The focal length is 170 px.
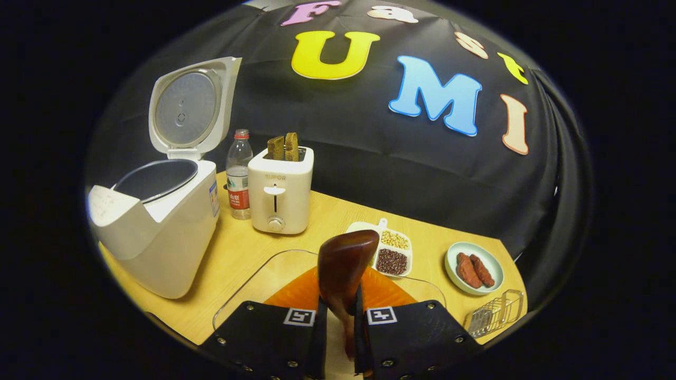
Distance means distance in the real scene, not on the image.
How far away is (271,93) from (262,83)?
8.0 cm

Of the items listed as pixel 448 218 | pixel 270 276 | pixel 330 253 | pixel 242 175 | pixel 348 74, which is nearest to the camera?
pixel 330 253

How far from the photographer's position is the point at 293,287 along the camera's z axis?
3.78 inches

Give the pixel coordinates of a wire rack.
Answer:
(494, 314)

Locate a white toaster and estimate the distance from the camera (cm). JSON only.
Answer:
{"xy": [278, 192], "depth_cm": 25.9}

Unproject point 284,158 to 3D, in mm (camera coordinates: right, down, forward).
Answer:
(-107, -79, 316)

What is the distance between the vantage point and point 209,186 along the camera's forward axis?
0.218 meters

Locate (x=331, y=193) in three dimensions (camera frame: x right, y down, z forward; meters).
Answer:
(-0.026, -0.001, 0.605)

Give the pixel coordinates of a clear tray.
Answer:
(248, 285)

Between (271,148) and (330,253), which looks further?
(271,148)

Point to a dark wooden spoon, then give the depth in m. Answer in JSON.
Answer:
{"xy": [344, 261], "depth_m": 0.074}

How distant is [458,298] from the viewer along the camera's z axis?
20.9 centimetres

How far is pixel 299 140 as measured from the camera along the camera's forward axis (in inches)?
21.26

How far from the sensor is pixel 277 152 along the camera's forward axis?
0.999 feet

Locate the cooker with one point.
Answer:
[159,226]

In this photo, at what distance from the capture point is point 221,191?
0.432 metres

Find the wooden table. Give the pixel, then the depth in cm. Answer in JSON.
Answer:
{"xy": [328, 216], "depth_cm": 43.2}

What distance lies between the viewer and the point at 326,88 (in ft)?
1.487

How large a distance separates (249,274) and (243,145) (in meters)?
0.263

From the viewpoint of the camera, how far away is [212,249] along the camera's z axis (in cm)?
23.6

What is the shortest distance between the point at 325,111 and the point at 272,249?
472 millimetres

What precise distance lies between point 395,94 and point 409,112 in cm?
8.1

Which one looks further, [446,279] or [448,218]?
[448,218]
